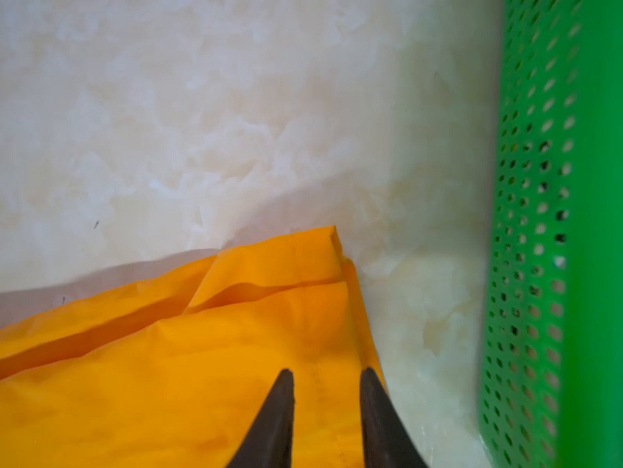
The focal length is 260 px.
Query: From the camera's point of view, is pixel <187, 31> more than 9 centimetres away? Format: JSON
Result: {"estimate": true}
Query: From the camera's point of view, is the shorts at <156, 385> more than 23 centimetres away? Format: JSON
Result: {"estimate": false}
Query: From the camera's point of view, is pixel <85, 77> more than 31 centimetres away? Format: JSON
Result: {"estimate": false}
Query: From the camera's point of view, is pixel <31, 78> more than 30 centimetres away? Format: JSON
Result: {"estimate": false}
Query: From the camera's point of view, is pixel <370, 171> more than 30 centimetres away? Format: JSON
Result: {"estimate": false}
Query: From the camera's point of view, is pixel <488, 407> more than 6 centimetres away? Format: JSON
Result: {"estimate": true}
